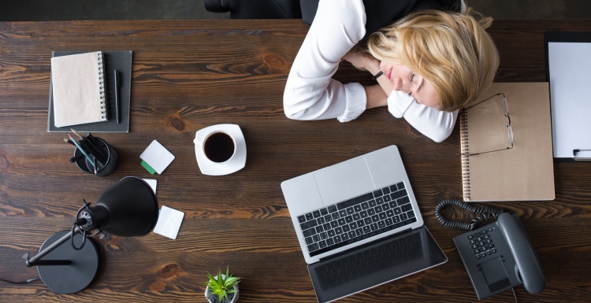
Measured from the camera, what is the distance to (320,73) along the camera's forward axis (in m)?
1.01

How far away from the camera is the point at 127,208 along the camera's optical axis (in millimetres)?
789

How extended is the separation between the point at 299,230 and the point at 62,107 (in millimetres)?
690

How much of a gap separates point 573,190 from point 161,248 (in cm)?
108

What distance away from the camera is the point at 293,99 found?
1.05 meters

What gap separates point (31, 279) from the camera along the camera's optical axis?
1054mm

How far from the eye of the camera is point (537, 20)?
114 cm

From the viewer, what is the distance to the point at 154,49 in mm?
1127

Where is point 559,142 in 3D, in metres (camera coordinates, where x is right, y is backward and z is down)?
(0.70, -1.11, -0.02)

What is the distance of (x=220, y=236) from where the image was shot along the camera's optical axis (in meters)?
1.08

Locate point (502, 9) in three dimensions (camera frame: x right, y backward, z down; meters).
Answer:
(0.97, -1.98, -0.67)

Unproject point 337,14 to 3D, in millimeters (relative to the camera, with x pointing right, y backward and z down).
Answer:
(92, -920, -299)

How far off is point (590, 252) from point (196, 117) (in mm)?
1078

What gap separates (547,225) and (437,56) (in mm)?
567

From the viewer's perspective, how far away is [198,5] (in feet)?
6.47

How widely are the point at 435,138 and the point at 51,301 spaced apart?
1.05 metres

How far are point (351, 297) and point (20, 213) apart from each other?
871 millimetres

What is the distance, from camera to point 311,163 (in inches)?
43.4
